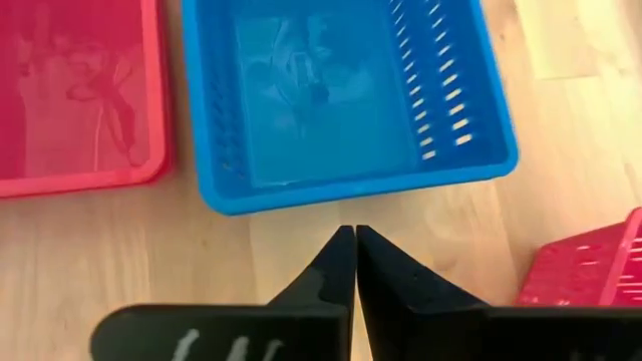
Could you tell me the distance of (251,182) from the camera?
0.159m

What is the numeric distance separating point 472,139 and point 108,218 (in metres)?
0.167

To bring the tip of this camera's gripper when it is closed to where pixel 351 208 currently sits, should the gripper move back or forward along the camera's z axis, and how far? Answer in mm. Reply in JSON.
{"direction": "forward", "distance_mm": 60}

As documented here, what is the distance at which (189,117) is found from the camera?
0.162m

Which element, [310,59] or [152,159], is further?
[310,59]

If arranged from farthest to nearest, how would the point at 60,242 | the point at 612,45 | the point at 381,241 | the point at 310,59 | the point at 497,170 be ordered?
the point at 612,45 → the point at 310,59 → the point at 60,242 → the point at 497,170 → the point at 381,241

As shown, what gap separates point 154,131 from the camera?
14.1 centimetres

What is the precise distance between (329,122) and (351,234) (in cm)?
8.9

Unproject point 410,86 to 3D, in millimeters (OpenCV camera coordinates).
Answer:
(48, -52, 179)

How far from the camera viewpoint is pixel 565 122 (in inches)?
7.93

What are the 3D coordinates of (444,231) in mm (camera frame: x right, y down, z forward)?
(66, 27, 175)

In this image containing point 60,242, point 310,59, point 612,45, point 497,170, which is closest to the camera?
point 497,170

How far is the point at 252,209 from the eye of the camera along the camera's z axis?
10.7cm

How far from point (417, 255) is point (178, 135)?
0.136 meters

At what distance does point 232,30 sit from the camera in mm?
171

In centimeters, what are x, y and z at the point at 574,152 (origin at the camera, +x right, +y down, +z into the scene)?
(15.5, -1.8, 19.8)

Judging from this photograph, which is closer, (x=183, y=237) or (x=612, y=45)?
(x=183, y=237)

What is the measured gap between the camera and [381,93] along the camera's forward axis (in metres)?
0.180

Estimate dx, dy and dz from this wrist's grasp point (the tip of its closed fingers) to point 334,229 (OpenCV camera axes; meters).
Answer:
(-0.005, 0.006, 0.056)

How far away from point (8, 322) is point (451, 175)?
189mm

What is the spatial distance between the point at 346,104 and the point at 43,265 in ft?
0.524

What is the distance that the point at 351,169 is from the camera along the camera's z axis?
169mm

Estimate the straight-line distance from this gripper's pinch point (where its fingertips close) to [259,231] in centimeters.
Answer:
6.5

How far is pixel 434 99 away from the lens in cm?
16.2

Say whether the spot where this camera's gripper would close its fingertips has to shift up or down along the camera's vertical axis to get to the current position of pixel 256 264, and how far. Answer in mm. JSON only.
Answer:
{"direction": "down", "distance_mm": 21}

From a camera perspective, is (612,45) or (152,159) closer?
(152,159)

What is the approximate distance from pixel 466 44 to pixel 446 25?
0.018 metres
